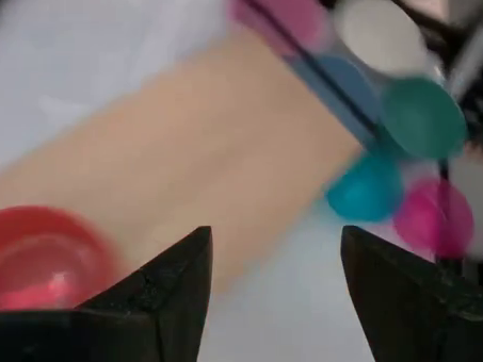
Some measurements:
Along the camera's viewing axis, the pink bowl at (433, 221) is 0.55 m out.
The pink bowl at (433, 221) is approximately 0.13 m in width.
